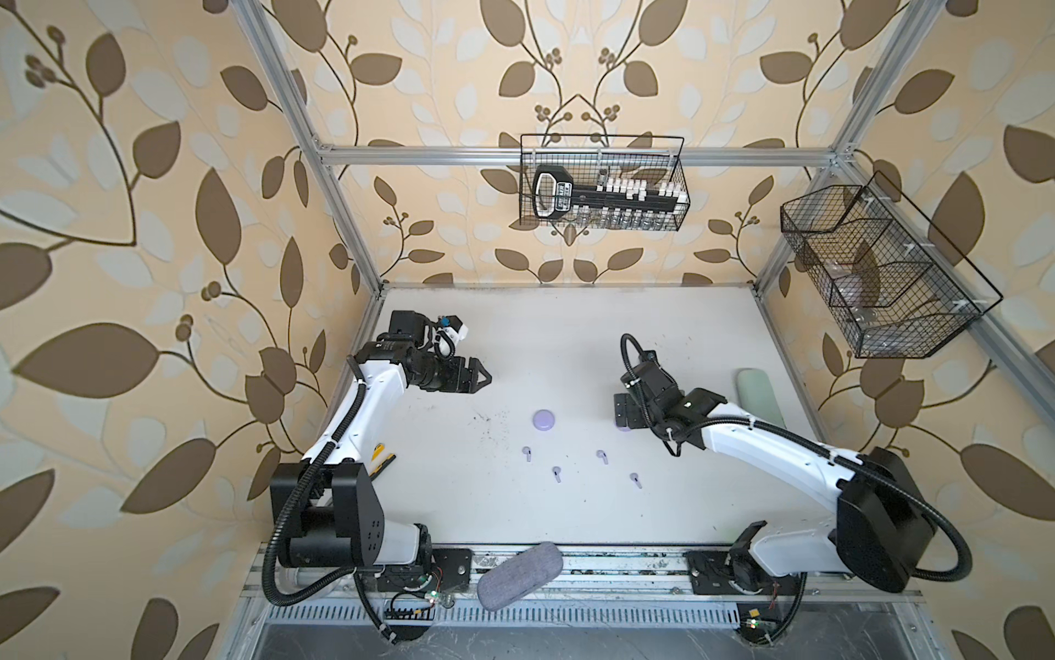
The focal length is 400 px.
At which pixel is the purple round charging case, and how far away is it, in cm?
(543, 419), 94.1 cm
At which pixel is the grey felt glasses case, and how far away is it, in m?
(537, 565), 0.728 m
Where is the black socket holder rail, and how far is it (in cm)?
(556, 194), 85.0 cm
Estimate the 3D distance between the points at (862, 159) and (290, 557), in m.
1.223
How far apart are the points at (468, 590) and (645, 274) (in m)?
0.922
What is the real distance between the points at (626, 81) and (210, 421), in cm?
98.1
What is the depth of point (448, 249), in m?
1.162
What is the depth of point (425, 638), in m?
0.692
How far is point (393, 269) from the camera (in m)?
1.229
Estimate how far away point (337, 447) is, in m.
0.454
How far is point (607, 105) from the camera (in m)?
0.863
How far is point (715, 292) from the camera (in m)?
1.228
